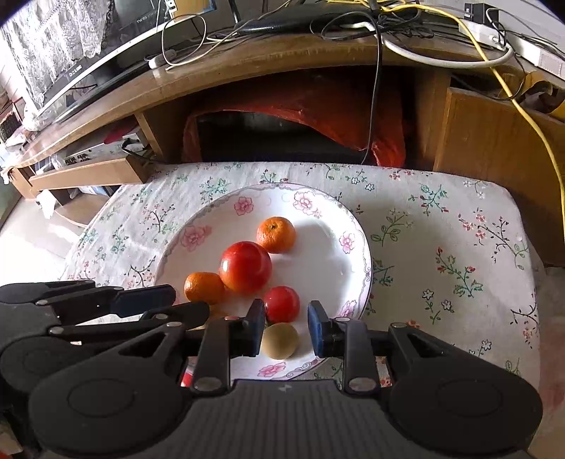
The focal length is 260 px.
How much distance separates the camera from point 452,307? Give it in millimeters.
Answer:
About 171 mm.
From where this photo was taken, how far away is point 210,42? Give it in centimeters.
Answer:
About 38 cm.
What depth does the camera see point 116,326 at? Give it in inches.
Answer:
About 4 in.
